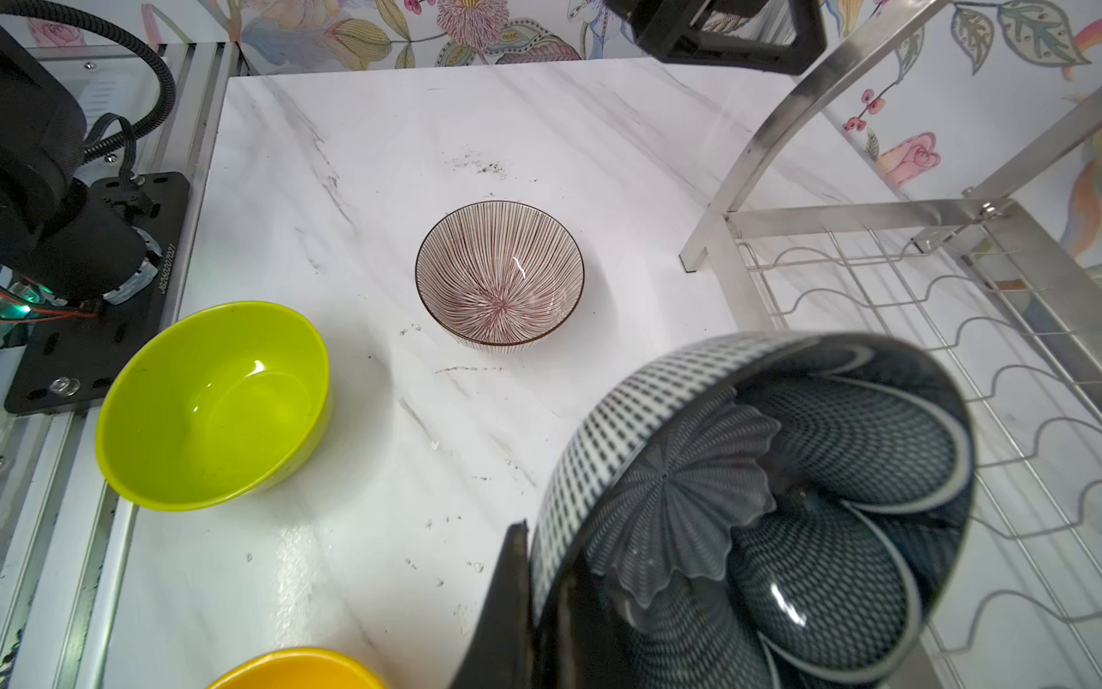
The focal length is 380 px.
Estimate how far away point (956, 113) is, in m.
0.413
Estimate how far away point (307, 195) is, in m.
0.353
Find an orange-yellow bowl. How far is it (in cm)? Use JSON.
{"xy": [293, 668], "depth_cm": 16.2}
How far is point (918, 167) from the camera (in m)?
0.450
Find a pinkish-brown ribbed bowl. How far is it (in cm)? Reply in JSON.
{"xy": [499, 271], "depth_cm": 31.1}
